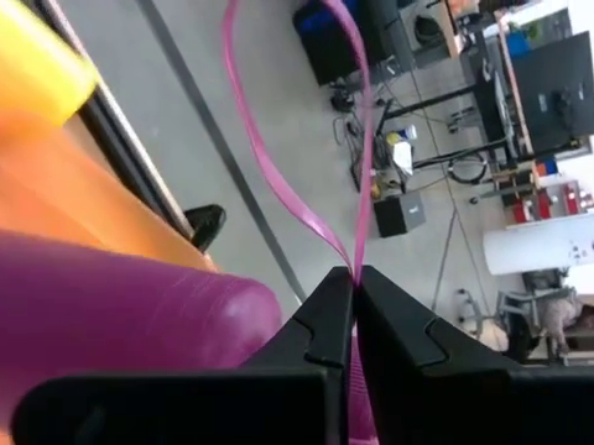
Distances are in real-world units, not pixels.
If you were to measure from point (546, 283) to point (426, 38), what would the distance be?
178.00 inches

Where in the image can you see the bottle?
(78,323)

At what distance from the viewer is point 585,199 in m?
4.85

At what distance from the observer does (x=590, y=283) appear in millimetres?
5029

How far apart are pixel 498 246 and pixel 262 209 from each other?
4.75 meters

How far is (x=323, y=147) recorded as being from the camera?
8.209 feet

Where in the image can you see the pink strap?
(301, 204)

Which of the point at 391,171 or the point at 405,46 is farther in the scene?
the point at 391,171

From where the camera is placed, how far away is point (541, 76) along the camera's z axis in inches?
99.58

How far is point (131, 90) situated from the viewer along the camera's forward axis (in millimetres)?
1455

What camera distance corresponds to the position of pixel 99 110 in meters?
0.36

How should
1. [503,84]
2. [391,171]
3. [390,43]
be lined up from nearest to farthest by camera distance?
[390,43] < [503,84] < [391,171]

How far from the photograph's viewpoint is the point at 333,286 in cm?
9.0

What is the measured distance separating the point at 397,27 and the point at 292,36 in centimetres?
64.4

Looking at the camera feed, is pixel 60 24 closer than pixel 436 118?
Yes

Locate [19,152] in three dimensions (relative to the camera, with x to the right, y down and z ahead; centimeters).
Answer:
(-18.2, -4.6, 27.5)

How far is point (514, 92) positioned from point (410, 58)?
2.545ft

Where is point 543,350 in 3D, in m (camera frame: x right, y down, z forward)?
(2.383, 1.236, 3.730)

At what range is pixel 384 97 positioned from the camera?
3297mm
